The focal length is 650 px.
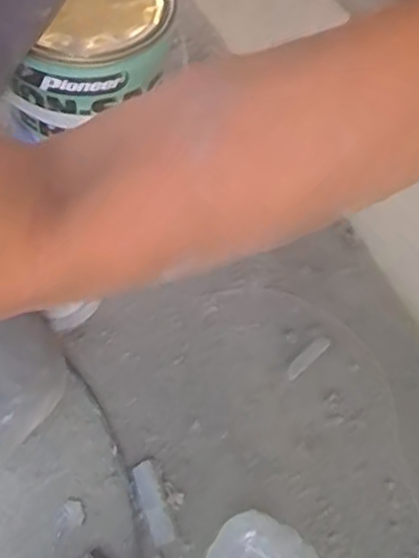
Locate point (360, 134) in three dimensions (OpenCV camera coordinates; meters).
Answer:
(0.049, -0.047, 0.216)

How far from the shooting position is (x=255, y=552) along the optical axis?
1.530 feet

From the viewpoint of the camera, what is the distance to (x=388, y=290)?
67.3 centimetres

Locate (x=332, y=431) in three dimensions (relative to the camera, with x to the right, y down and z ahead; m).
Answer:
(0.108, 0.135, 0.589)

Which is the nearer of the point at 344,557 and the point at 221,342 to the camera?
the point at 344,557

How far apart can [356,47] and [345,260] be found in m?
0.489

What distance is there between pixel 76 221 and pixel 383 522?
1.455ft

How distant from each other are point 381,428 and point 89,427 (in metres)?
0.259

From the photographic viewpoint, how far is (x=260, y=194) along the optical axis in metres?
0.221

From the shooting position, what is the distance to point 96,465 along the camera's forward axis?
1.779 feet

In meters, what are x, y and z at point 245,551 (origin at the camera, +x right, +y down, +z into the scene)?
(0.025, 0.194, 0.470)

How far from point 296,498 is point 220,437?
0.260 feet

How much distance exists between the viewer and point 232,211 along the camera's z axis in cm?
22.4

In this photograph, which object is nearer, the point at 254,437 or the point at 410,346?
the point at 254,437

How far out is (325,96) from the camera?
215mm

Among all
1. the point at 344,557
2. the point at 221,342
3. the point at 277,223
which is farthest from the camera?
the point at 221,342

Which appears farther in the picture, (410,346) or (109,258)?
(410,346)

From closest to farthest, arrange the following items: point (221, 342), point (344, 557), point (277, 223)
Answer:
point (277, 223) < point (344, 557) < point (221, 342)

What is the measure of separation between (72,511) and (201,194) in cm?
38.4

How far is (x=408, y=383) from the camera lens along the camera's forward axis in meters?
0.626

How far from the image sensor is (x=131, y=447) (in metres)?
0.553

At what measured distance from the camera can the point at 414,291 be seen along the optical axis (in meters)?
0.642

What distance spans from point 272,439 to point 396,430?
0.112 m
